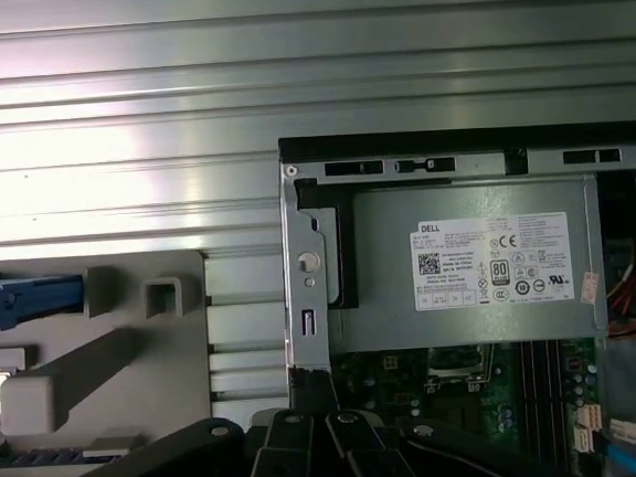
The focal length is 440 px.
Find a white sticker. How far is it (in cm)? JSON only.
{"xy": [509, 260], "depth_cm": 20.9}
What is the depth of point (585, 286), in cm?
20.9
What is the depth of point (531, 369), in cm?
34.1
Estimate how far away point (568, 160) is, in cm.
20.2
